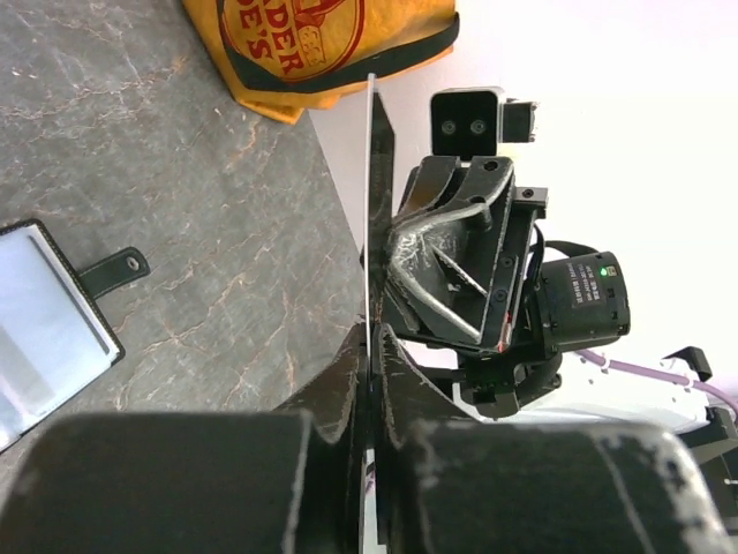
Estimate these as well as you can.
Question: Is the spot at (147,118) nearer the camera than the spot at (243,61) is? Write 1 for yes and 0 for no.
Answer: 1

Question: How much farther away does the spot at (566,388) sit than the spot at (649,433)?
Answer: 13.6 in

Question: the depth at the spot at (454,135)?
Answer: 10.8 in

Question: In this picture, how far from the camera is the spot at (509,336)?
Answer: 8.5 in

Question: Kindly provide the distance between the spot at (454,135) and the spot at (649,433).
Answer: 10.3 in

Question: How far from the camera would you say the spot at (522,121) is?
Answer: 10.5 in

Question: What is the distance between the spot at (147,118) and the spot at (522,121), measured point to point?
Answer: 12.1 in

Question: distance from the spot at (243,61) to the spot at (509,336)?
Answer: 15.8 in

